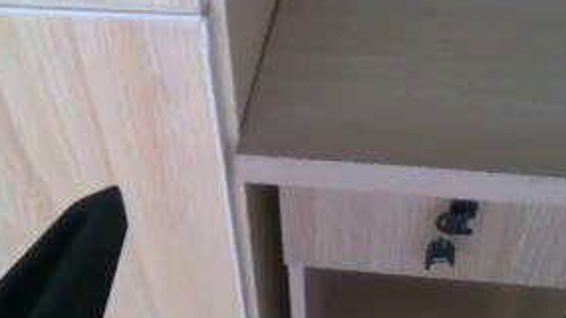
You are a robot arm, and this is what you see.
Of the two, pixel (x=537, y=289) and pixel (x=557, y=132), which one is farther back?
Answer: Pixel (x=537, y=289)
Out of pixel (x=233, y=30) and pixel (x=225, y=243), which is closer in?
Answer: Pixel (x=233, y=30)
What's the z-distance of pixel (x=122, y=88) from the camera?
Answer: 0.457 m
